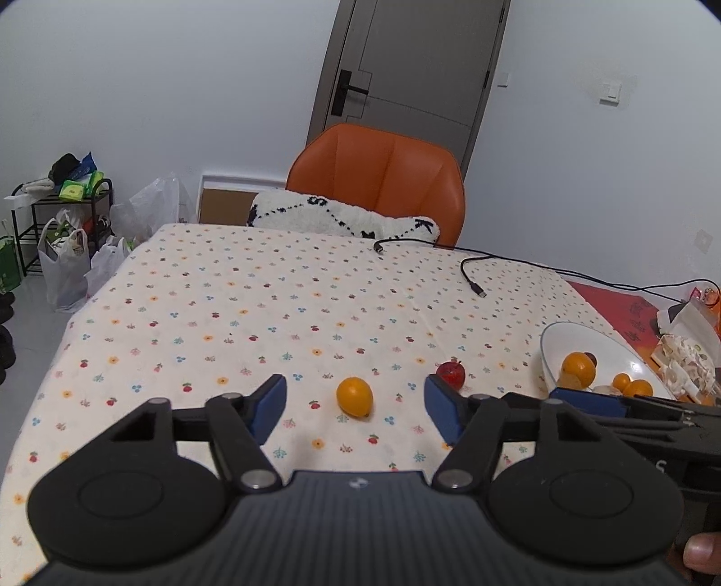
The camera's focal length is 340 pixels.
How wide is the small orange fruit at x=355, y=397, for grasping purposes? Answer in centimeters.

Approximately 2.6 centimeters.

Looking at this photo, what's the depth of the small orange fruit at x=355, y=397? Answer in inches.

Around 8.5 inches.

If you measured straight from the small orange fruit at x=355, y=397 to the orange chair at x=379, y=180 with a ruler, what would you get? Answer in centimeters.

Roughly 79.9 centimeters.

